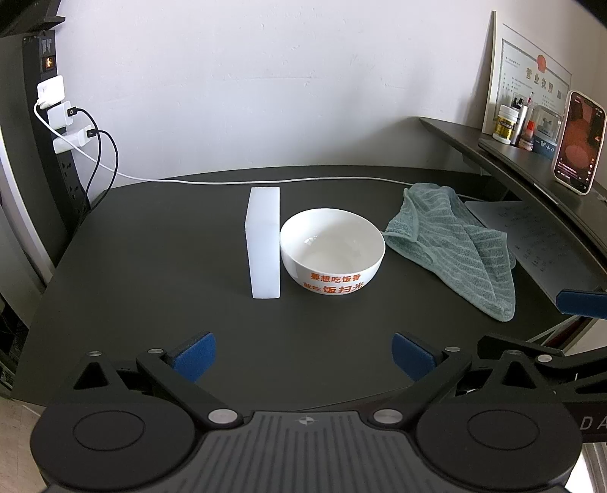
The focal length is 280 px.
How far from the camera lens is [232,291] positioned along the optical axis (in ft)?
1.048

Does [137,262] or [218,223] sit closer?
[137,262]

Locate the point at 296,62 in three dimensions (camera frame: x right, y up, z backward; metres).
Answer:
(-0.020, 0.383, -0.433)

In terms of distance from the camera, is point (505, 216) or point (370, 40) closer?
point (370, 40)

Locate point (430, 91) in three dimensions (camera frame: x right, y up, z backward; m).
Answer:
(0.276, 0.387, -0.500)

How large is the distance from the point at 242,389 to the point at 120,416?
20.1 centimetres

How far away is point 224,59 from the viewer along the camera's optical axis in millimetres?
402

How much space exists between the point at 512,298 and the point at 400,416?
0.381 meters

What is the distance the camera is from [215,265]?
34.9 cm

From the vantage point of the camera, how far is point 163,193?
0.484 meters

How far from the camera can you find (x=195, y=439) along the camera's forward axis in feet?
0.165

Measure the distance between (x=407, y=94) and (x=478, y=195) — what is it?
0.932ft

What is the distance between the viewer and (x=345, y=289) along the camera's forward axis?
290 mm

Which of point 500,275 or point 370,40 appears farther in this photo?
point 370,40

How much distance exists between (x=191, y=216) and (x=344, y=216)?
9.72 inches

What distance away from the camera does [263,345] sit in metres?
0.273

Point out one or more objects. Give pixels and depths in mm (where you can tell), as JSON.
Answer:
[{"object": "lit phone", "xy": [579, 142]}, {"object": "dark table", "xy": [152, 266], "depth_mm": 340}, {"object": "white sponge block", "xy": [264, 243], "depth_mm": 262}, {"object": "crumpled green striped cloth", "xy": [455, 247], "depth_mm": 391}, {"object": "raised shelf", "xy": [512, 163], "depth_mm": 328}, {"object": "white cable", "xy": [265, 182]}]

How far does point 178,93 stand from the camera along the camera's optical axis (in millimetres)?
425
